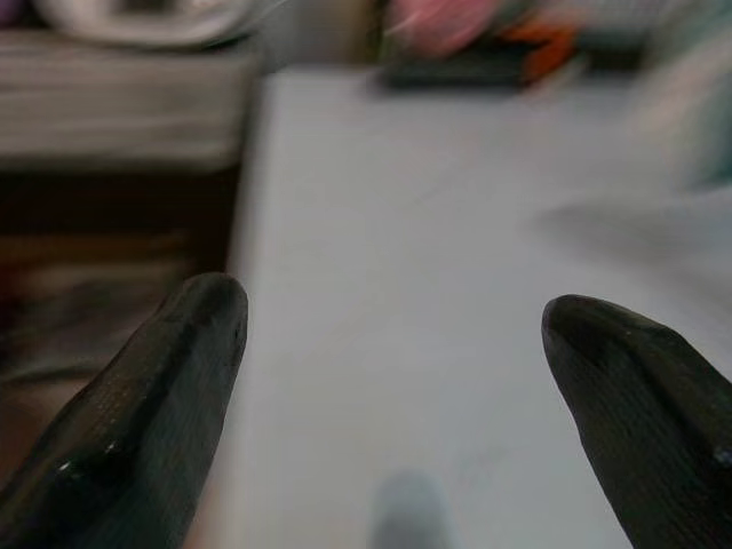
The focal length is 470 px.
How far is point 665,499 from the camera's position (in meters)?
0.064

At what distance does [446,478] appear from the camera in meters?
0.165

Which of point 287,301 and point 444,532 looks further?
point 287,301

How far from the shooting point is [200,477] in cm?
7.5

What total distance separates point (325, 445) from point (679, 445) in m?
0.132

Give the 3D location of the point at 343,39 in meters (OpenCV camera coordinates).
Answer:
(-0.047, -0.423, 0.823)

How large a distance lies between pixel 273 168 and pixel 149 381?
341 mm

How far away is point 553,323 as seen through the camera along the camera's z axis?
99 millimetres

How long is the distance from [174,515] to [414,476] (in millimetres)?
115

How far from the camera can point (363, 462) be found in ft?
0.553

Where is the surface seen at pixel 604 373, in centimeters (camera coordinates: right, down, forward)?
(4.1, 1.7, 7.9)

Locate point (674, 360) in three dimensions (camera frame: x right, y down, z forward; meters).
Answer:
(0.046, 0.013, 0.069)

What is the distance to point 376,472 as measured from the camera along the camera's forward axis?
0.544 feet

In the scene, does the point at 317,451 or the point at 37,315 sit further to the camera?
the point at 37,315

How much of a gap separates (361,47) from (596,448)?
836 millimetres

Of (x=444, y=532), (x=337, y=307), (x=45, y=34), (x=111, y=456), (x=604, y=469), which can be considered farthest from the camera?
(x=45, y=34)

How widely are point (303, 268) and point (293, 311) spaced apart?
3.9 cm

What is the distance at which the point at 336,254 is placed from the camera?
28.2 cm

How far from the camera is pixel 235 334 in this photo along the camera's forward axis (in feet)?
0.303

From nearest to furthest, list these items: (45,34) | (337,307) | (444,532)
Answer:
(444,532)
(337,307)
(45,34)

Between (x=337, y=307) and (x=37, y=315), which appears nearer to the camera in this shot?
(x=337, y=307)

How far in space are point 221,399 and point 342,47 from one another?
0.867 meters

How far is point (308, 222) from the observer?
0.311 metres
